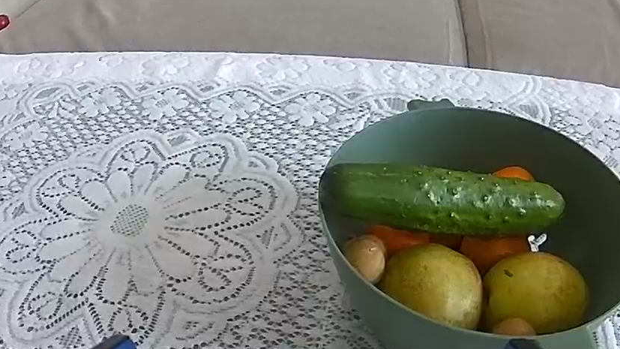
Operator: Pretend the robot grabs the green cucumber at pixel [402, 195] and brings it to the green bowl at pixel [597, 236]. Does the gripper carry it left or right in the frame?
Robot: right
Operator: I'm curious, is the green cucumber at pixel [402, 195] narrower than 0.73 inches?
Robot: no
